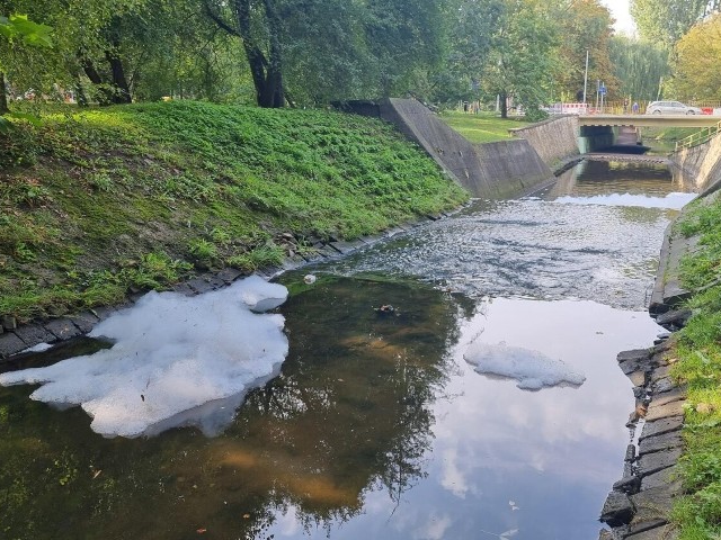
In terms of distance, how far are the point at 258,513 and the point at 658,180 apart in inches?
1421

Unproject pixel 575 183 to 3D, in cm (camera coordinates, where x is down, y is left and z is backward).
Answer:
(-492, -1226, -3414)

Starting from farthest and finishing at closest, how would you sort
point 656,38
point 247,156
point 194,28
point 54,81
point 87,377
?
point 656,38
point 194,28
point 247,156
point 54,81
point 87,377

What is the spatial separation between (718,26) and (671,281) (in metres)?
52.2

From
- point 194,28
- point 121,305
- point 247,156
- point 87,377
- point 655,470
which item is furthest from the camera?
point 194,28

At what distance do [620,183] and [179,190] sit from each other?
27128 millimetres

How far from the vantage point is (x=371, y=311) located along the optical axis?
34.5 ft

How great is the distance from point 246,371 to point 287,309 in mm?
2830

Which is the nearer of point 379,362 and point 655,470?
point 655,470

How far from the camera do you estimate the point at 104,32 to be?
1809 cm

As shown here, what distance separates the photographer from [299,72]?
77.1 ft

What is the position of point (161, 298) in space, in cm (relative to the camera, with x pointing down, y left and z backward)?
(48, 327, -1039)

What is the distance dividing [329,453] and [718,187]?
18661 millimetres

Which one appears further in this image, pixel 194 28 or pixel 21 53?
pixel 194 28

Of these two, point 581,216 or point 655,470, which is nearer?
point 655,470

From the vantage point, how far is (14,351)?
8.60 meters

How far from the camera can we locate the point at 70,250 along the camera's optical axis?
1061cm

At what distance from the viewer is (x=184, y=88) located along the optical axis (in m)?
25.7

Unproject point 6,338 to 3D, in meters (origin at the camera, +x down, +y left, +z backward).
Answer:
(0.92, 4.78, -8.65)

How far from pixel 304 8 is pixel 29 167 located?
1322 cm

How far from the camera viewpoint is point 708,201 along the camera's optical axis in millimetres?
17409

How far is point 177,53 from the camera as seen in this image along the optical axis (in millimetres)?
21254

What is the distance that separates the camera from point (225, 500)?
17.5 feet
